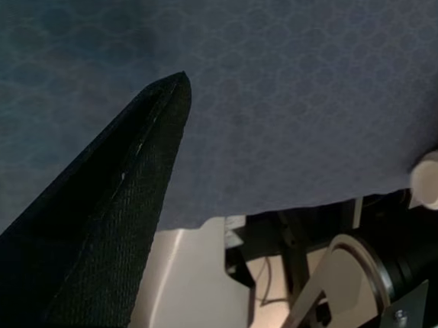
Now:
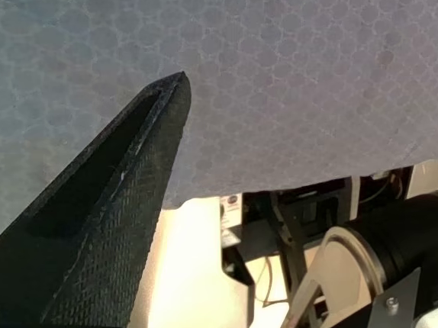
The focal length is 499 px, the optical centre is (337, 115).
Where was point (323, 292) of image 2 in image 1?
[325, 296]
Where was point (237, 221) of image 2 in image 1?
[241, 223]
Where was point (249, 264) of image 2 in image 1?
[250, 264]
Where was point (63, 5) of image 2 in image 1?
[107, 39]
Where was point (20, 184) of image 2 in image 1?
hidden
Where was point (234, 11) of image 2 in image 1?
[275, 42]
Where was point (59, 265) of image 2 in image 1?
on the gripper
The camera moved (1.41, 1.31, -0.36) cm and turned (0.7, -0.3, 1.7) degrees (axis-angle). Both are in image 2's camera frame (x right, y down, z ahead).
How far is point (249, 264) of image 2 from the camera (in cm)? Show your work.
Same point in image 1: (250, 264)
Lens distortion: small
Corrected for the turn = (250, 264) rotated by (-0.7, 0.3, -1.7) degrees = (257, 273)
Shift in y = 273 - 264 = 9 px, too small to triangulate
Estimated depth ~ 76.2 cm
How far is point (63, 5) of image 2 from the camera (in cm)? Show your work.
Same point in image 1: (107, 39)
Lens distortion: small
Corrected for the turn = (107, 39) rotated by (-0.7, 0.3, -1.7) degrees = (108, 52)
Shift in y = 52 - 5 = 47 px
Pixels from centre = 52 - 115 = -63 px
Depth = (focal length * move down - pixels from centre * move ahead) / shift = (499 * 1.31 - (-63) * (-0.36)) / 47 = (653.69 - 22.68) / 47 = 631.01 / 47 = 13.4 cm
